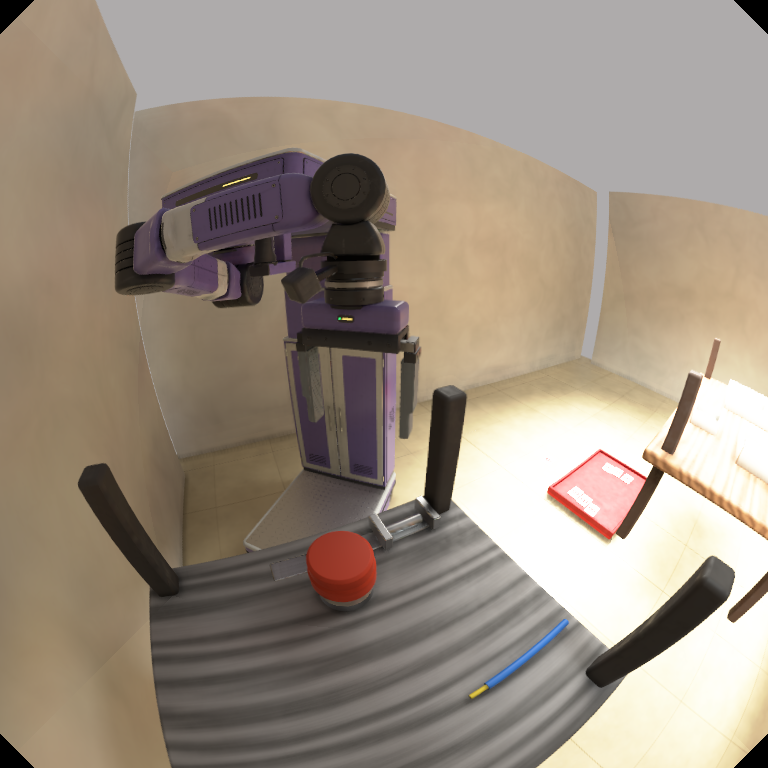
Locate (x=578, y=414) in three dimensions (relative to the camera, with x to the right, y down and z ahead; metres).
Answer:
(1.855, 0.291, 2.580)

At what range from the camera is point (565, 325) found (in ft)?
11.817

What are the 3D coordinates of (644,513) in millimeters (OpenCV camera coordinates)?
(1664, 827, 1388)

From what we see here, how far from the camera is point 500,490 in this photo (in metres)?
1.769

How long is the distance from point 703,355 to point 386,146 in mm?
4019

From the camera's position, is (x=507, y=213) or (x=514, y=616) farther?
(x=507, y=213)

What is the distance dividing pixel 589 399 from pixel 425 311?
6.685ft

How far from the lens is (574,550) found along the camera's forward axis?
50.24 inches

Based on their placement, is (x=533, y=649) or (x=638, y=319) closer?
(x=533, y=649)

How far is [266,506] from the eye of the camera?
5.407 feet

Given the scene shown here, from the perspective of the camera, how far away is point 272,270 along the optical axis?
0.541 m

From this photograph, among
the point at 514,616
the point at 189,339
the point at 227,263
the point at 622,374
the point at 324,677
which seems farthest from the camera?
the point at 622,374

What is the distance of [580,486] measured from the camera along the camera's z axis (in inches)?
64.94

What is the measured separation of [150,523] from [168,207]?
4.035 ft

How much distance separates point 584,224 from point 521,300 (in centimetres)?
168.2

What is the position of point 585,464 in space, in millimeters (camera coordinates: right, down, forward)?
(1420, 567, 1840)

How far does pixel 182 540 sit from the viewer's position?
1.326 meters

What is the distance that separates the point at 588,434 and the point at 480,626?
2462mm

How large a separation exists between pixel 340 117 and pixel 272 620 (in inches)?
100.49

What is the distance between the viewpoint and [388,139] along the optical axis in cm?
181.5

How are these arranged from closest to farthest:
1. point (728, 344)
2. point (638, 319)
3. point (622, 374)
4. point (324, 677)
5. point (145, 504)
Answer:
point (324, 677)
point (145, 504)
point (728, 344)
point (638, 319)
point (622, 374)

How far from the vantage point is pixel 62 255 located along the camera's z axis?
55.1 centimetres

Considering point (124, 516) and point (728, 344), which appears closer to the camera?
point (124, 516)
